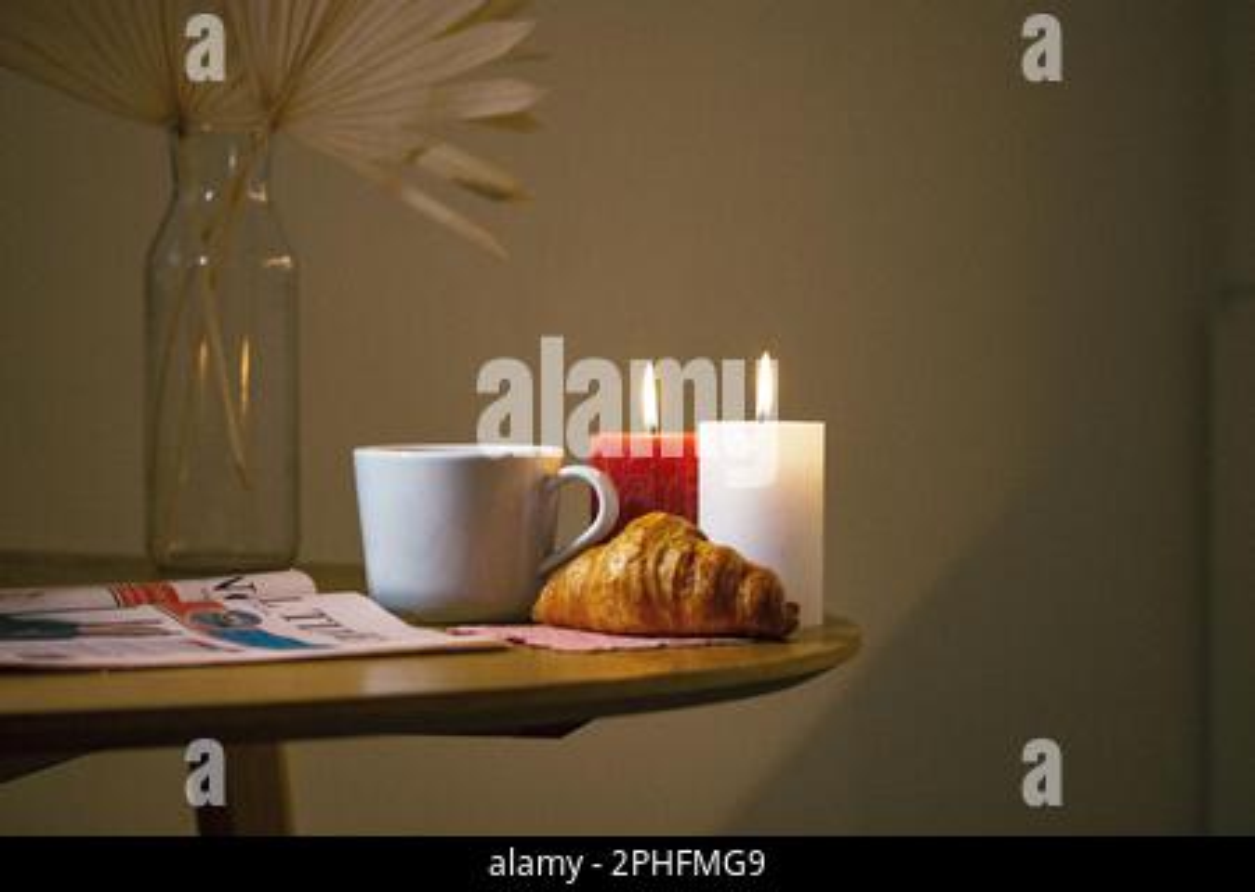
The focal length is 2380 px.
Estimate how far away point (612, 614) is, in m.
1.202
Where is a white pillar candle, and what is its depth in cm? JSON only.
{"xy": [768, 500], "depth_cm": 125.7}
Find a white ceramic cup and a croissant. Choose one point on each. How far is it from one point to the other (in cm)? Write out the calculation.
White ceramic cup: at (467, 528), depth ~ 124.2 cm
Croissant: at (665, 586), depth ~ 118.3 cm
Offset in the image plane ~ 10.6 cm
Depth offset = 124.2 - 118.3 = 5.9 cm
Total distance = sqrt(offset in the image plane**2 + depth offset**2) = sqrt(10.6**2 + 5.9**2) = 12.1 cm
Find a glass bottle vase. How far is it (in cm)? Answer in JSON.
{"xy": [224, 363], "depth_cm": 148.3}
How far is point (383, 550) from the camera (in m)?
1.261
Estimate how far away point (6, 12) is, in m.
1.590
